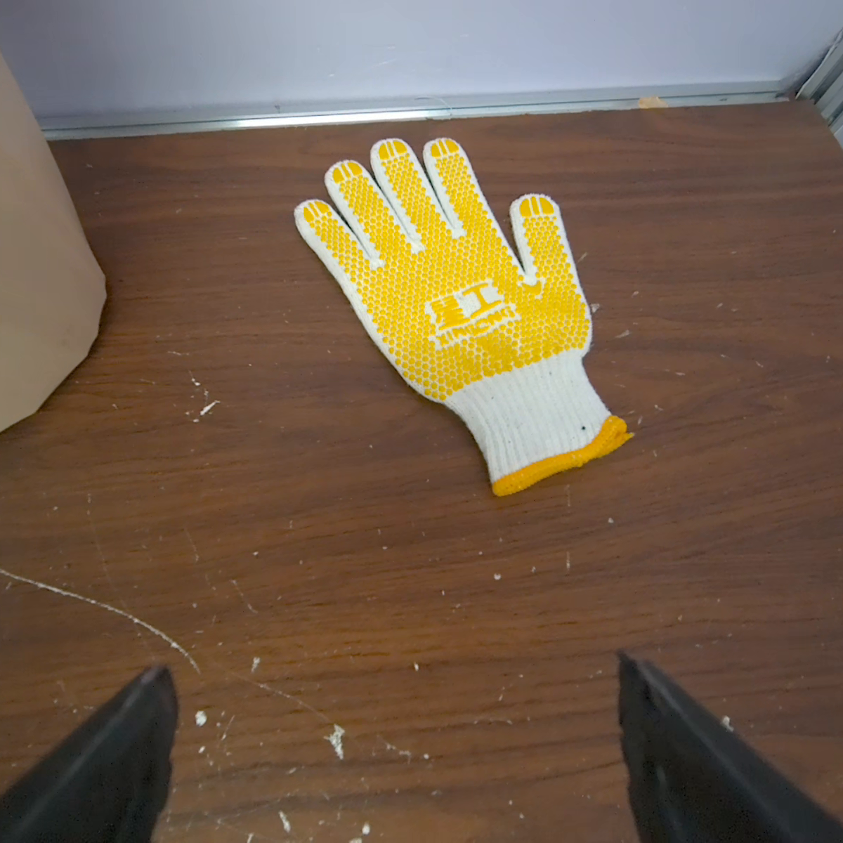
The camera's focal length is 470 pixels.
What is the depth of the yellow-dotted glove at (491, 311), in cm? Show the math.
Physical size ≈ 22.6 cm
Edge pixels: (377, 143), (591, 459)
Apparent size = √((591 − 377)² + (459 − 143)²) = 382 px
Depth = focal length × physical size ÷ apparent size = 470 × 22.6 ÷ 382 = 27.8 cm
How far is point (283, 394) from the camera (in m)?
0.247
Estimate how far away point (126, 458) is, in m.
0.232
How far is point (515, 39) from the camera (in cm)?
32.7
